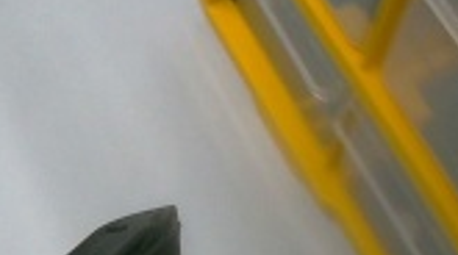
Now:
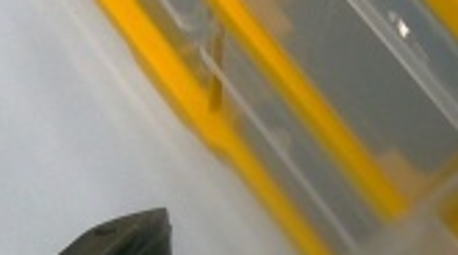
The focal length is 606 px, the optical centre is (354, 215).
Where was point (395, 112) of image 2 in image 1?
out of view
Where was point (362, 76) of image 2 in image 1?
out of view
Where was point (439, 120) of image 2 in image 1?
out of view
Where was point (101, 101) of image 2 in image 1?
[218, 143]
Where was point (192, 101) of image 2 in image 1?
[307, 154]
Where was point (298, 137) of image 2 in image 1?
[422, 219]
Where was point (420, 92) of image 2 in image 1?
out of view
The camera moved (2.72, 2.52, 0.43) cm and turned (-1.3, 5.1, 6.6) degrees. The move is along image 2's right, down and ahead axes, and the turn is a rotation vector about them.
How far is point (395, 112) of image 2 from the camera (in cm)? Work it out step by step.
Same point in image 1: out of view, so can't triangulate
Depth by eye ≈ 19.8 cm
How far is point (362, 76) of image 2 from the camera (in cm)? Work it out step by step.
Same point in image 1: out of view, so can't triangulate
Depth by eye ≈ 20.1 cm
